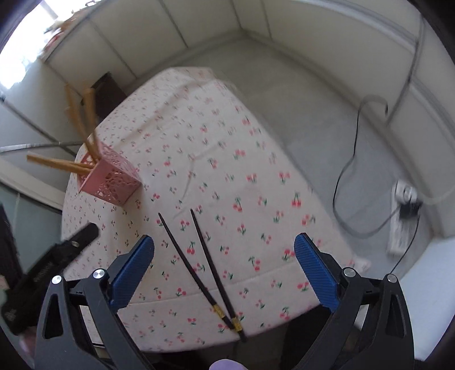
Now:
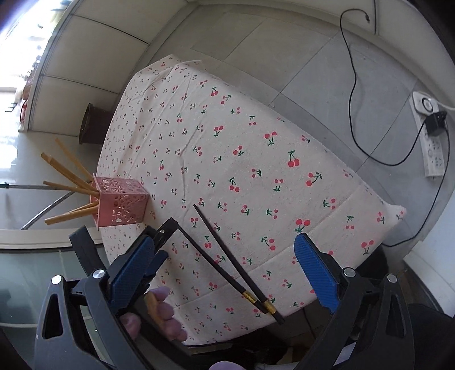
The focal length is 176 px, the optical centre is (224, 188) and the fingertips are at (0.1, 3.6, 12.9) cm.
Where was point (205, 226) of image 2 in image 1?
[196, 232]
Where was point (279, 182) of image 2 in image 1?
[279, 215]
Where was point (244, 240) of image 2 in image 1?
[231, 256]
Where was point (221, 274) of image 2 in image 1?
[197, 282]
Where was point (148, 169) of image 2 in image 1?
[150, 159]
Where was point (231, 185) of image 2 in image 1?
[236, 204]
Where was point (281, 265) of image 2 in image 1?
[260, 286]
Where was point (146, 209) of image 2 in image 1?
[132, 196]
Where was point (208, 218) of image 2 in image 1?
[201, 226]
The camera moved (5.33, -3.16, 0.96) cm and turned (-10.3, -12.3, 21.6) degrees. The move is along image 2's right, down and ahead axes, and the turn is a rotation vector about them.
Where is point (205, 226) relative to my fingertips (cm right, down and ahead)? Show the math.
Same point in image 1: (196, 232)
Lens distortion: small
Corrected for the turn = (196, 232) rotated by (10.3, 12.3, -21.6) degrees = (245, 200)
Shift in x = 245 - 205 = 40 px
Pixels from centre = 245 - 224 = 21 px
Depth = (focal length · move right - pixels from centre · move ahead) / shift = (176 · 5.33 - 21 · 0.96) / 40 = (938.08 - 20.16) / 40 = 917.92 / 40 = 22.9 cm
Right of the camera = (x - centre x) · depth / focal length = (205 - 224) · 22.9 / 176 = -2.5 cm
Down from the camera = (y - centre y) · depth / focal length = (226 - 188) · 22.9 / 176 = 4.9 cm
Offset = (right, down, depth) - fingertips = (-2.5, 4.9, 22.9) - (0.1, 3.6, 12.9) = (-2.6, 1.3, 10.0) cm
Between the fingers? no
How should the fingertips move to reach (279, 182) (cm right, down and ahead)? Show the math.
Same point in image 1: (279, 215)
Lens distortion: small
Corrected for the turn = (279, 215) rotated by (10.3, 12.3, -21.6) degrees = (324, 153)
Shift in x = 324 - 279 = 45 px
Pixels from centre = 324 - 224 = 100 px
Depth = (focal length · move right - pixels from centre · move ahead) / shift = (176 · 5.33 - 100 · 0.96) / 45 = (938.08 - 96) / 45 = 842.08 / 45 = 18.7 cm
Right of the camera ≈ 6.1 cm
Down from the camera ≈ -0.6 cm
Offset = (right, down, depth) - fingertips = (6.1, -0.6, 18.7) - (0.1, 3.6, 12.9) = (6.0, -4.2, 5.8) cm
Between the fingers? no
